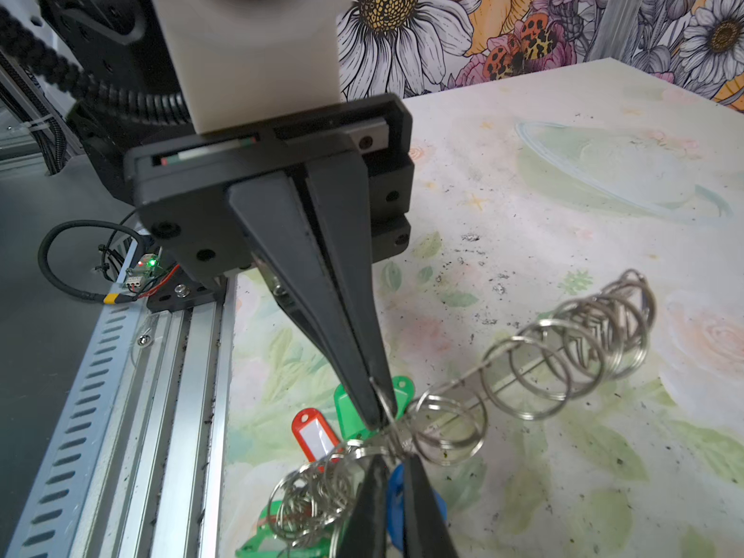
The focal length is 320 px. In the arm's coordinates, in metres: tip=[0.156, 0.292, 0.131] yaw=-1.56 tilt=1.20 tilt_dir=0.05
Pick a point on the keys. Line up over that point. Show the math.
Keys: pixel (416, 501)
Spot straight below the gripper: (407, 532)
Error right in the picture: about 0.008 m
Error up in the picture: about -0.011 m (as if seen from straight overhead; perspective puts the point's pixel above the landing spot)
Picture right, in the arm's axes = (cos(yaw), sin(yaw)) = (cos(-1.56), sin(-1.56)) = (0.011, -1.000)
Picture up, in the arm's axes = (-sin(yaw), cos(yaw)) = (1.000, 0.011)
Move = error right * picture right + error up * picture up = 0.008 * (0.011, -1.000) + (-0.011) * (1.000, 0.011) = (-0.011, -0.008) m
New position = tip + move = (0.156, 0.292) + (-0.011, -0.008) = (0.145, 0.284) m
Distance to move = sqrt((-0.011)^2 + (-0.008)^2) = 0.014 m
Already lined up (within 0.02 m)? 0.014 < 0.02, so yes
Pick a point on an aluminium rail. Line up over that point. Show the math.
Aluminium rail: pixel (183, 382)
Spot straight below the gripper: (407, 532)
Error right in the picture: about -0.181 m
Error up in the picture: about 0.098 m
Picture right, in the arm's axes = (cos(yaw), sin(yaw)) = (cos(-1.56), sin(-1.56)) = (0.011, -1.000)
Picture up, in the arm's axes = (-sin(yaw), cos(yaw)) = (1.000, 0.011)
Move = error right * picture right + error up * picture up = -0.181 * (0.011, -1.000) + 0.098 * (1.000, 0.011) = (0.096, 0.182) m
New position = tip + move = (0.156, 0.292) + (0.096, 0.182) = (0.252, 0.474) m
Distance to move = sqrt(0.096^2 + 0.182^2) = 0.206 m
Already lined up (within 0.02 m)? 0.206 >= 0.02, so no
